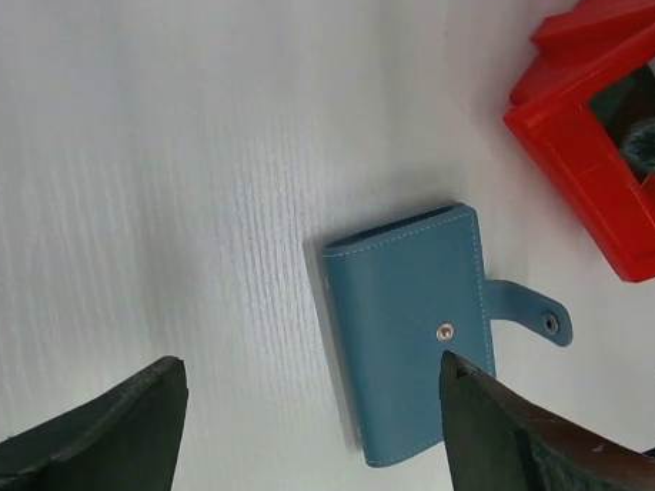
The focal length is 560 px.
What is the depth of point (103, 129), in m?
0.19
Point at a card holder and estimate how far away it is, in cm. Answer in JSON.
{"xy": [411, 296], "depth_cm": 24.0}
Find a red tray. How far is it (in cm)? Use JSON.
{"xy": [644, 4], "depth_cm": 21.0}
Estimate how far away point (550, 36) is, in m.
0.25
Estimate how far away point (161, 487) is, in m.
0.13
